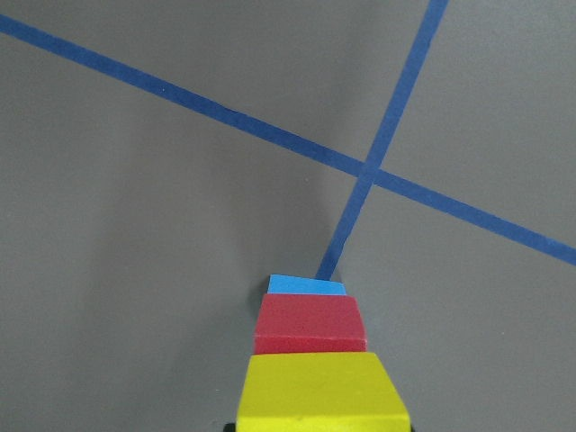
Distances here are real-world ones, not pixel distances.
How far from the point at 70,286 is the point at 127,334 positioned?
0.162ft

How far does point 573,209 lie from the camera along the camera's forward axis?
0.261 m

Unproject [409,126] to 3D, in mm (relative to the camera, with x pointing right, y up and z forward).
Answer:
(74, 56, 254)

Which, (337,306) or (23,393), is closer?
(337,306)

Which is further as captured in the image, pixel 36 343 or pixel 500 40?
pixel 36 343

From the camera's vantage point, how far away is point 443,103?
0.824 ft

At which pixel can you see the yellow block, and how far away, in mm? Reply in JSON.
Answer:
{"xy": [319, 391], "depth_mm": 147}

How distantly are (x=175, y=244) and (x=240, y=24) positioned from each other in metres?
0.142

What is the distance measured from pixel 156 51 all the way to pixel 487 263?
0.805 ft

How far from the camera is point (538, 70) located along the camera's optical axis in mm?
246

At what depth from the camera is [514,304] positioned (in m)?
0.274

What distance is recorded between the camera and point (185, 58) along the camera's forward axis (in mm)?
251

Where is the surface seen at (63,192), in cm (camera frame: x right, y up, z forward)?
(-14.4, 1.7, 26.8)

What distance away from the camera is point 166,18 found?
9.73 inches

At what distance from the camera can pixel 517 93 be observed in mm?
249

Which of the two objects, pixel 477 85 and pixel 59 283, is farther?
pixel 59 283

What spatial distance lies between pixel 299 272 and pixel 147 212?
0.347 ft

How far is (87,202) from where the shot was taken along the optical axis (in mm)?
269
